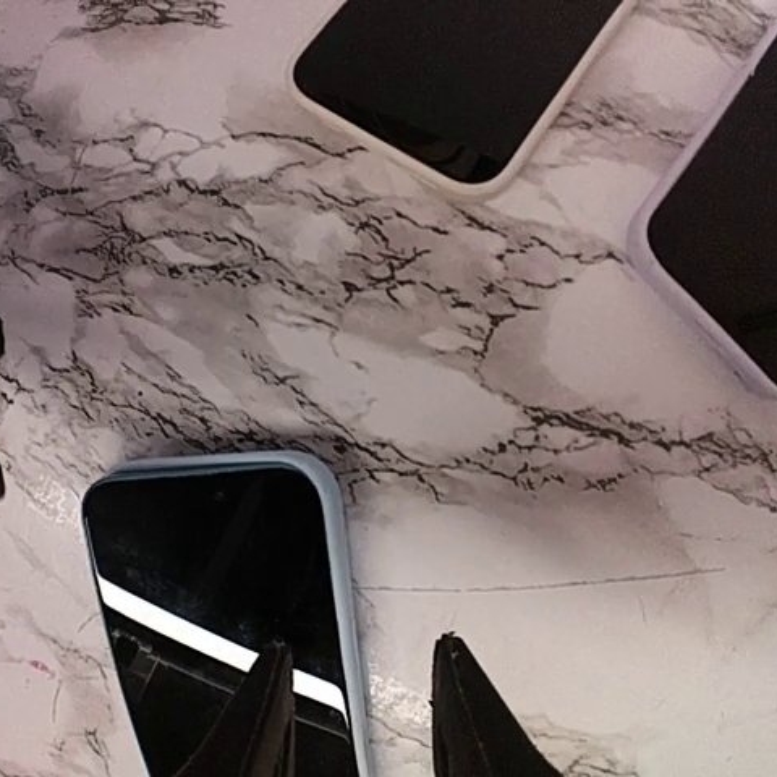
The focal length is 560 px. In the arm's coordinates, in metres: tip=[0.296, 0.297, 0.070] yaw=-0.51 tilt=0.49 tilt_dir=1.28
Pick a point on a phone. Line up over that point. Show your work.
Phone: pixel (761, 233)
Going straight down, the gripper lands at: (386, 572)
Gap right in the image ≈ 0.114 m
Gap up in the image ≈ 0.096 m
Image right, in the arm's axes = (cos(yaw), sin(yaw)) = (cos(-0.51), sin(-0.51)) = (0.873, -0.488)
Image up, in the arm's axes = (-sin(yaw), cos(yaw)) = (0.488, 0.873)
Move = gap right × image right + gap up × image up = 0.114 × (0.873, -0.488) + 0.096 × (0.488, 0.873) = (0.146, 0.028) m
Target = tip + move = (0.296, 0.297) + (0.146, 0.028) = (0.442, 0.325) m
Distance to move = √(0.146² + 0.028²) = 0.149 m
Already lined up (within 0.02 m)? 0.149 ≥ 0.02, so no
